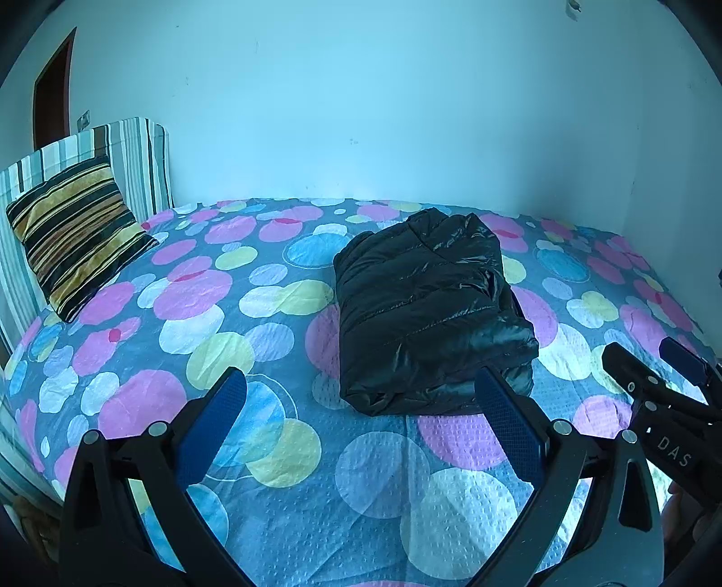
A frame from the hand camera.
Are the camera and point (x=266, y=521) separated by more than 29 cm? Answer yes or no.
no
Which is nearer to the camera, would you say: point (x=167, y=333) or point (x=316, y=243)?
point (x=167, y=333)
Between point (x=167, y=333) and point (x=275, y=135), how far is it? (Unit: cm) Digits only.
70.3
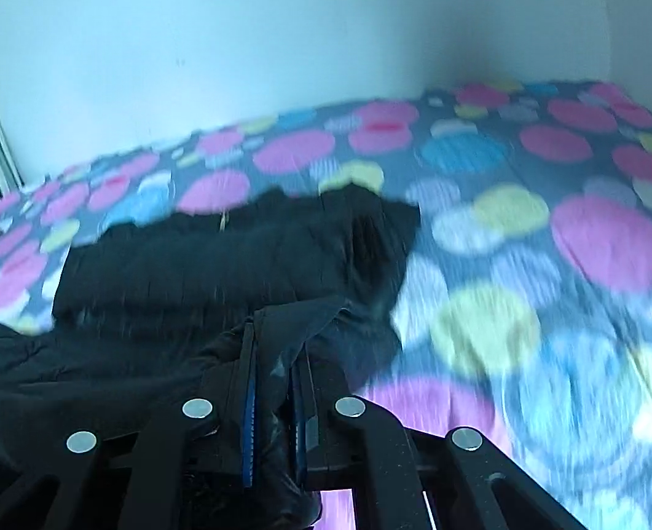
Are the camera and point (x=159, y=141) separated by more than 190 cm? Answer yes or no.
no
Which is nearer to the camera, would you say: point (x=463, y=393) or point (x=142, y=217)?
point (x=463, y=393)
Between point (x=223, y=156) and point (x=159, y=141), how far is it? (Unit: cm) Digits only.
33.2
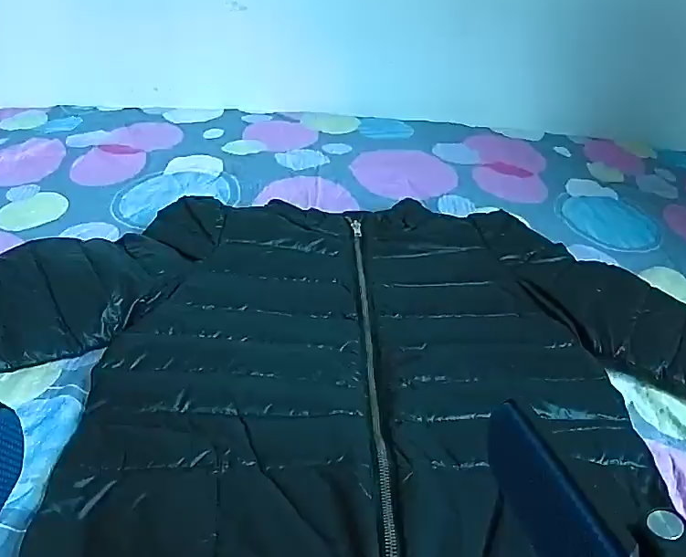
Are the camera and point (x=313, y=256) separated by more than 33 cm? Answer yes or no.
yes
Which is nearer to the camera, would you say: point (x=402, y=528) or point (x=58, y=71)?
point (x=402, y=528)
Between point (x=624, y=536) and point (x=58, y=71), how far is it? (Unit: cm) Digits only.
111.4
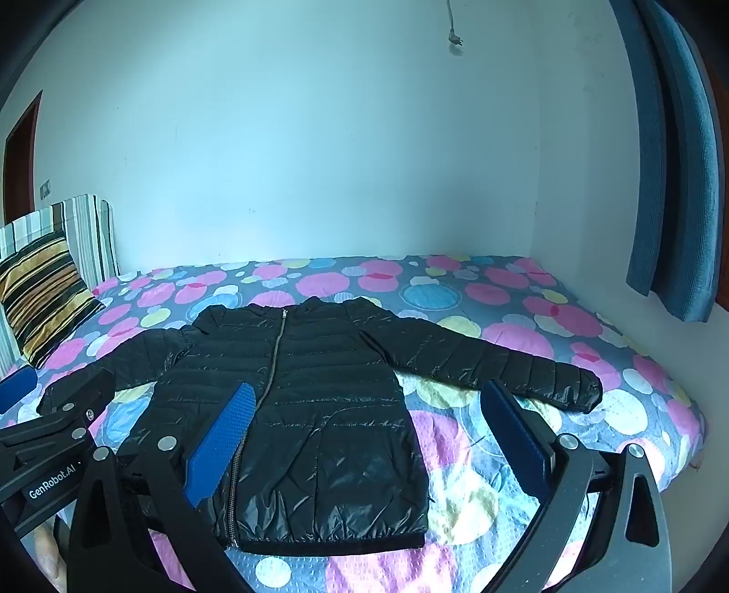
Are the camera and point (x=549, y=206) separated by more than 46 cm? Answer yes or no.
yes
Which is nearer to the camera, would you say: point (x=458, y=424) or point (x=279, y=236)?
point (x=458, y=424)
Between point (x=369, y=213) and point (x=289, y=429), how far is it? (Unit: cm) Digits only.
79.4
